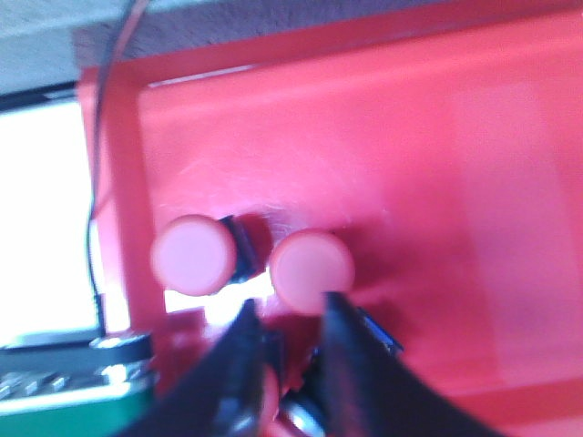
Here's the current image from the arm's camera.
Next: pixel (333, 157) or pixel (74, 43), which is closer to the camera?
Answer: pixel (74, 43)
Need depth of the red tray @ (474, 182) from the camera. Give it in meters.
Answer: 0.271
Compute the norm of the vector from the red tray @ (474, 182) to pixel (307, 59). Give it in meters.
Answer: 0.126
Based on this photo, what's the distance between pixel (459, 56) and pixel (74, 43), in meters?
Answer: 0.214
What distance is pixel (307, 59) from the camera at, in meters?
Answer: 0.279
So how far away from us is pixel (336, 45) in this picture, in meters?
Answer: 0.267
